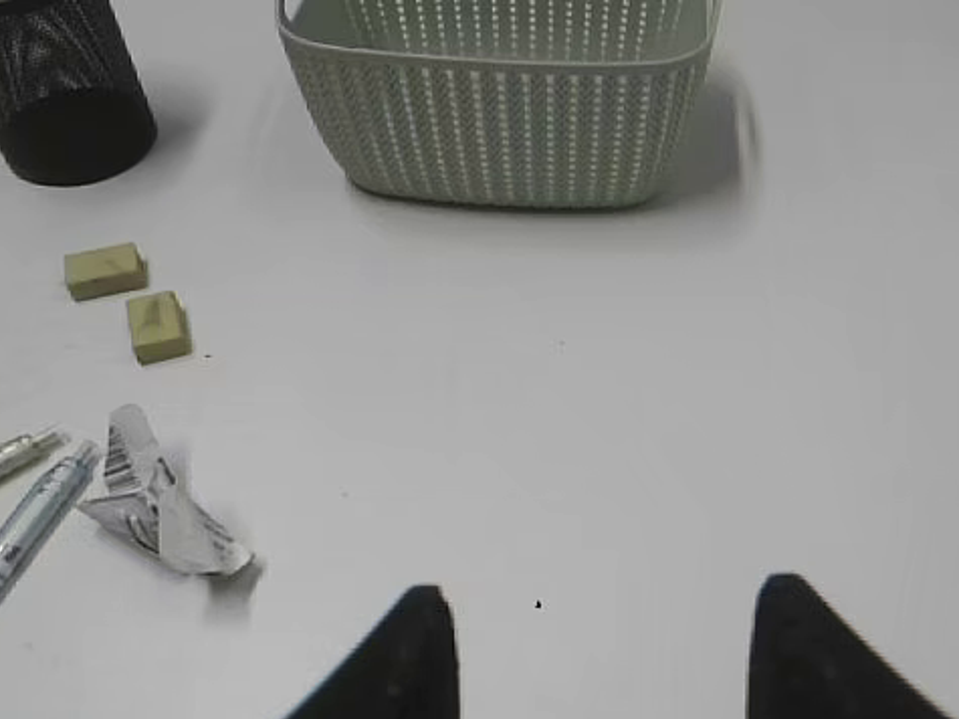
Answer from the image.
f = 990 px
In the approach direction, what's the distance between the fingertips and the basket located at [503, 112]? Roughly is fine. It's 378 millimetres.
Please tell me how far I should go up or down in the gripper's frame to center on the basket. Roughly is fine. About 25 millimetres up.
Side offset from my fingertips to the basket? Roughly is fine. Something like 40 millimetres left.
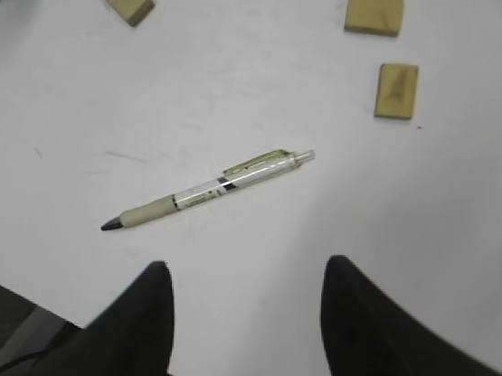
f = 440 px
In the approach direction, what's the distance between the fingertips and the pen? Roughly is fine. It's 158 millimetres.
Side offset from my fingertips to the pen? Roughly is fine. Something like 23 millimetres left.
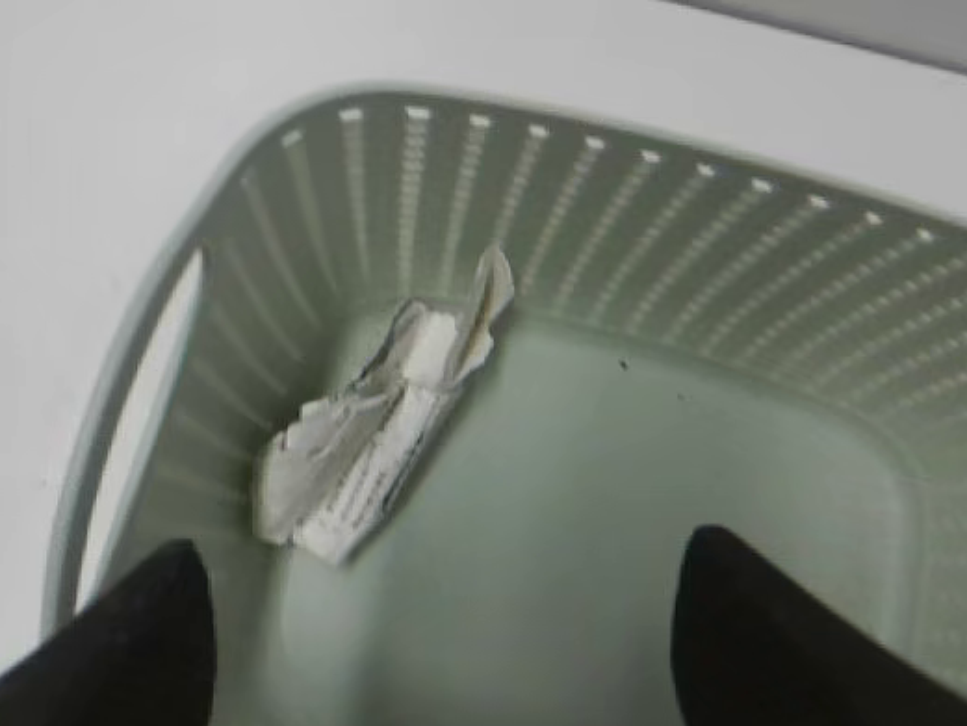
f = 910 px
In the approach direction, what's the distance between the fingertips and the grey-green basket located at [604, 223]? Roughly is fine. It's 87 millimetres.
Side offset from my fingertips to the grey-green basket located at [604, 223]? Roughly is fine. Something like 34 millimetres right.
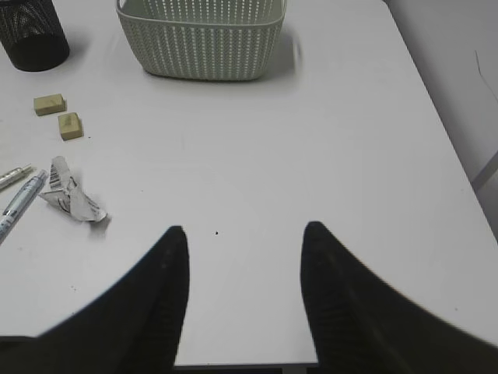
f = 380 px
In the approach direction, what's the distance between the fingertips and the basket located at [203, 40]? Roughly is fine. It's 377 millimetres.
Side offset from my fingertips to the basket? Roughly is fine. Something like 44 millimetres left.
